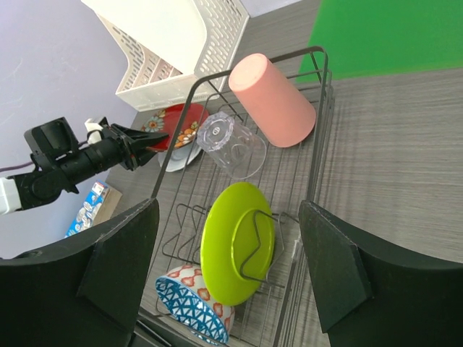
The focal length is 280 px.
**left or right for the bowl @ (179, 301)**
Left

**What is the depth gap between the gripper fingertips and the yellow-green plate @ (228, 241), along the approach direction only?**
About 5.9 cm

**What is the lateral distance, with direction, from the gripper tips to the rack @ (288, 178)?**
8.9 cm right

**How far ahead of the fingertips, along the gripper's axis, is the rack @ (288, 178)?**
About 19.6 cm

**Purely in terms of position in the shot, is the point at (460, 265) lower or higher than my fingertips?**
Lower

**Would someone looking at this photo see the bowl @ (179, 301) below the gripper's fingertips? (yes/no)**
Yes

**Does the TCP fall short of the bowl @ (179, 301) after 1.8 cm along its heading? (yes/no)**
Yes

